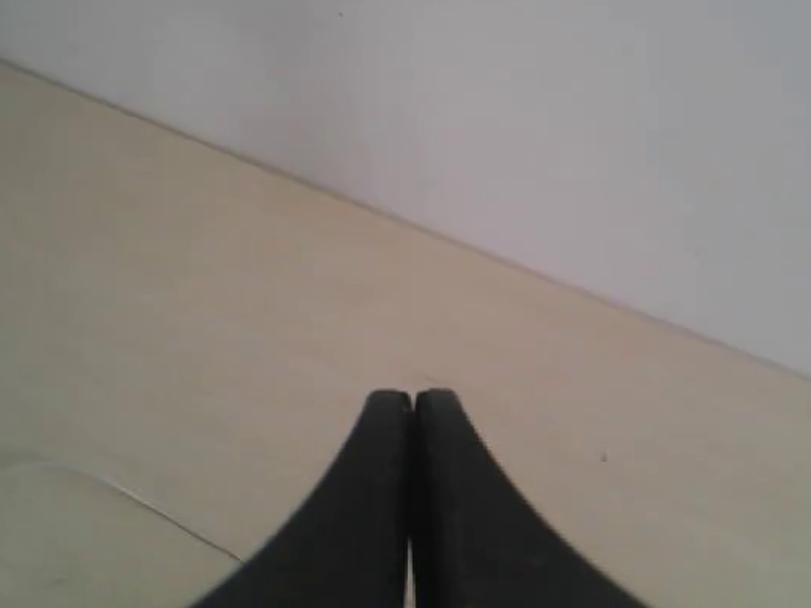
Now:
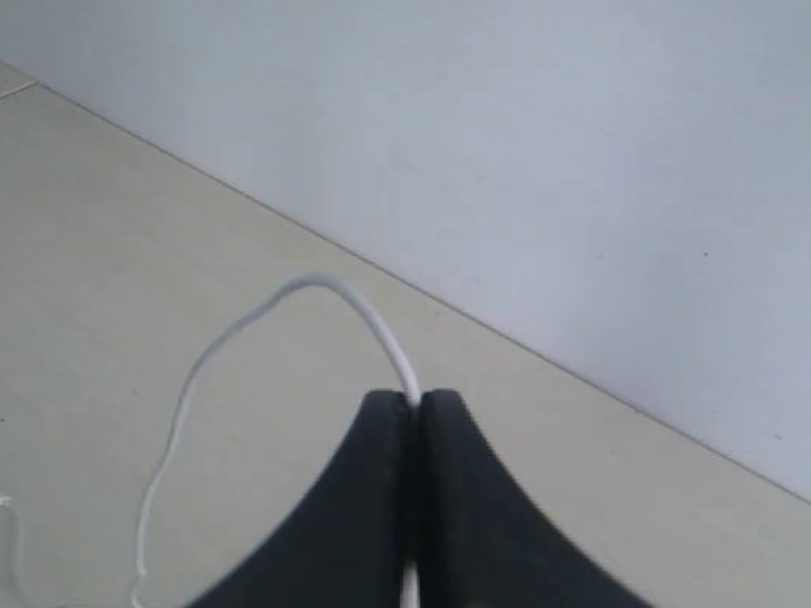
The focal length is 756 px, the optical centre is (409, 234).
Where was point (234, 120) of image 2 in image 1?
out of view
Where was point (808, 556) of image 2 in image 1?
[441, 279]
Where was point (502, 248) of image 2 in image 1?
[148, 26]
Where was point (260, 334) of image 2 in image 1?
out of view
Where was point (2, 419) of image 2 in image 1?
out of view
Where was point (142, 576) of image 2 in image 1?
out of view
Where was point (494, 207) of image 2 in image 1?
out of view
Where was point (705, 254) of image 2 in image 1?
[328, 4]
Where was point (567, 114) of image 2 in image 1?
out of view
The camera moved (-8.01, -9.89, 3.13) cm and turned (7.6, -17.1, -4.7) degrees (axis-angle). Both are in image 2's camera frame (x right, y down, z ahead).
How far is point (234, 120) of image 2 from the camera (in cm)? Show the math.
In image 1: out of view, so can't triangulate
Estimated depth: about 73.1 cm
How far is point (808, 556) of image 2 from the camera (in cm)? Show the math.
In image 1: (441, 279)
Lens distortion: small
Corrected for the turn = (441, 279) rotated by (-7.6, 17.1, 4.7) degrees = (671, 400)
Parallax in y = 400 - 556 = -156 px
Pixels from centre = 400 - 234 = 166 px
Depth = (focal length * move down - pixels from centre * move ahead) / parallax = (756 * (-9.89) - 166 * 3.13) / (-156) = (-7476.84 - 519.58) / (-156) = -7996.42 / (-156) = 51.3 cm
